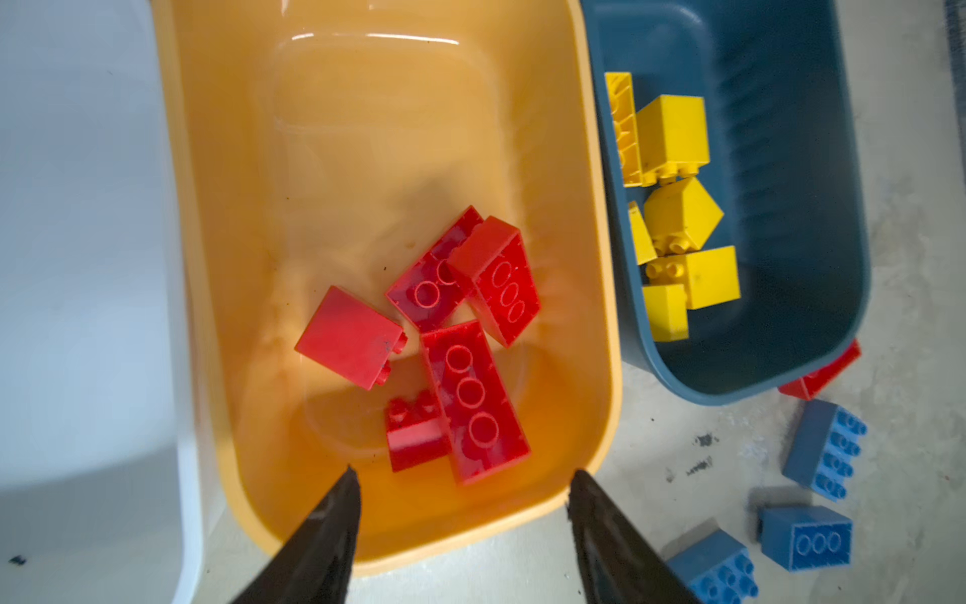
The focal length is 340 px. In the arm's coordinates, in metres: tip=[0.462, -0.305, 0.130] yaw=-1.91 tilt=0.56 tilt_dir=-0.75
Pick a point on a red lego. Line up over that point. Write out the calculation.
Red lego: pixel (350, 338)
Going straight down, the gripper lands at: (422, 404)
Offset right in the picture ≈ -0.035 m
Offset up in the picture ≈ 0.033 m
Picture right, in the arm's axes = (cos(yaw), sin(yaw)) = (cos(-1.91), sin(-1.91)) = (-0.333, -0.943)
Picture up, in the arm's axes = (-sin(yaw), cos(yaw)) = (0.943, -0.333)
Move = offset right × picture right + offset up × picture up = -0.035 × (-0.333, -0.943) + 0.033 × (0.943, -0.333) = (0.043, 0.022) m
New position = tip + move = (0.462, -0.305) + (0.043, 0.022) = (0.505, -0.283) m
Length of the move = √(0.043² + 0.022²) = 0.048 m
Lined up to begin with (within 0.02 m)? 0.048 ≥ 0.02, so no
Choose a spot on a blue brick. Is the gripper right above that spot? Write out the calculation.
Blue brick: pixel (806, 535)
Going straight down, the gripper lands at: (422, 404)
Offset right in the picture ≈ 0.286 m
Offset up in the picture ≈ -0.114 m
Picture right, in the arm's axes = (cos(yaw), sin(yaw)) = (cos(-1.91), sin(-1.91)) = (-0.333, -0.943)
Picture up, in the arm's axes = (-sin(yaw), cos(yaw)) = (0.943, -0.333)
Move = offset right × picture right + offset up × picture up = 0.286 × (-0.333, -0.943) + (-0.114) × (0.943, -0.333) = (-0.203, -0.232) m
New position = tip + move = (0.462, -0.305) + (-0.203, -0.232) = (0.259, -0.537) m
Length of the move = √((-0.203)² + (-0.232)²) = 0.308 m
Lined up (within 0.02 m)? 0.308 ≥ 0.02, so no
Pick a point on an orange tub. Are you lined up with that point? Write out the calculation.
Orange tub: pixel (353, 118)
Going straight down, the gripper lands at: (422, 404)
Offset right in the picture ≈ -0.035 m
Offset up in the picture ≈ 0.142 m
Picture right, in the arm's axes = (cos(yaw), sin(yaw)) = (cos(-1.91), sin(-1.91)) = (-0.333, -0.943)
Picture up, in the arm's axes = (-sin(yaw), cos(yaw)) = (0.943, -0.333)
Move = offset right × picture right + offset up × picture up = -0.035 × (-0.333, -0.943) + 0.142 × (0.943, -0.333) = (0.146, -0.014) m
New position = tip + move = (0.462, -0.305) + (0.146, -0.014) = (0.608, -0.319) m
Length of the move = √(0.146² + (-0.014)²) = 0.147 m
Lined up (within 0.02 m)? 0.147 ≥ 0.02, so no
